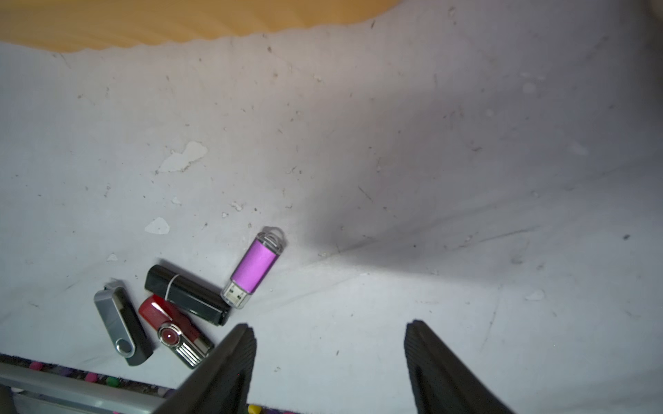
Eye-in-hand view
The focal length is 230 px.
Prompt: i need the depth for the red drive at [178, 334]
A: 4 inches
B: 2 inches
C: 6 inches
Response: C

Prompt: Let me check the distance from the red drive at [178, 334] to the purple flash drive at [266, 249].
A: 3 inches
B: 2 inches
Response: A

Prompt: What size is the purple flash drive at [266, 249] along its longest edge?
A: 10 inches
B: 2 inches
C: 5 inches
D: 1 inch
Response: B

